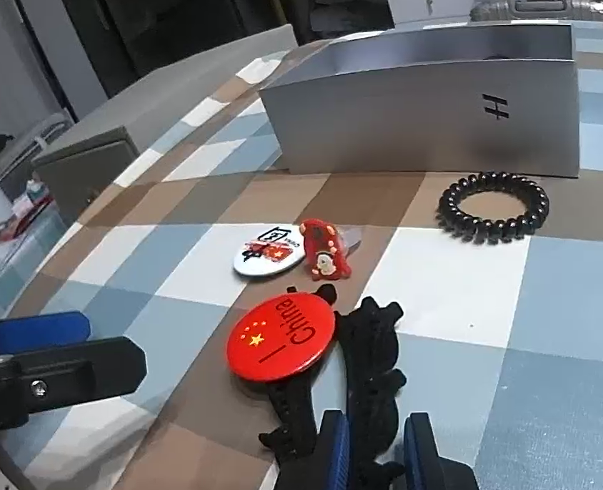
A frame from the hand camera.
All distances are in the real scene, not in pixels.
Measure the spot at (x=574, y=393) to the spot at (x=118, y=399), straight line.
Around 7.6 inches.
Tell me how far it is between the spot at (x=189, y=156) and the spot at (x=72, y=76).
approx 119.2 inches
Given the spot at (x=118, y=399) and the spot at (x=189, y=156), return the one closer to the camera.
The spot at (x=118, y=399) is closest.
